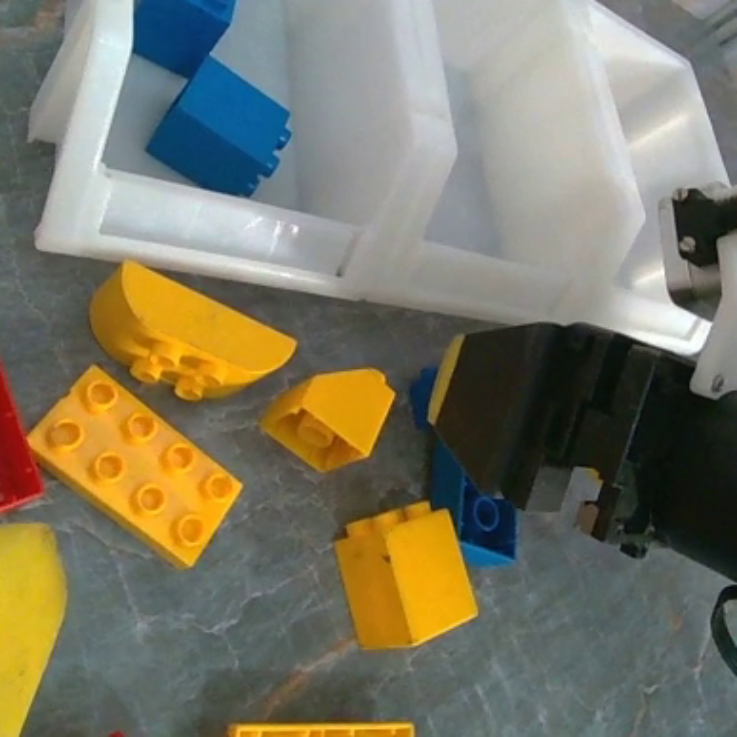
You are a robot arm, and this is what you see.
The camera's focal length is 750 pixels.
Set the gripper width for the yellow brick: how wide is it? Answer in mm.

Close to 44 mm.

